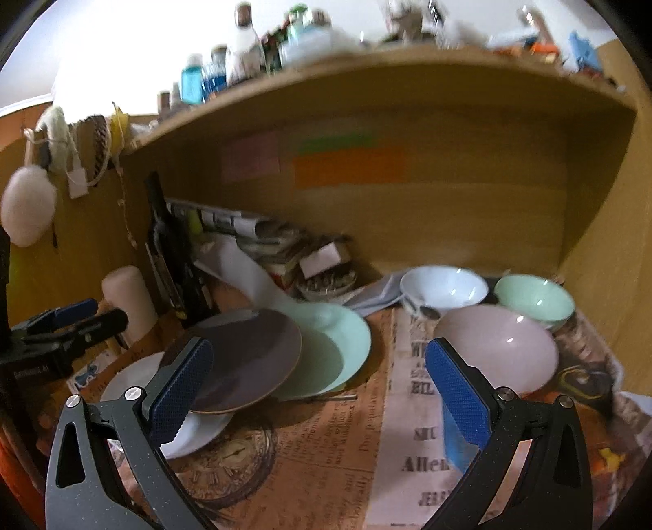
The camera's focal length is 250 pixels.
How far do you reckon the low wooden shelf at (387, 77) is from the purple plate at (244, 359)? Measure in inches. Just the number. 13.7
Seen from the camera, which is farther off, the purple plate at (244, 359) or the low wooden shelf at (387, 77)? purple plate
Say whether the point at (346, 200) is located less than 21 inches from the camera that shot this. Yes.
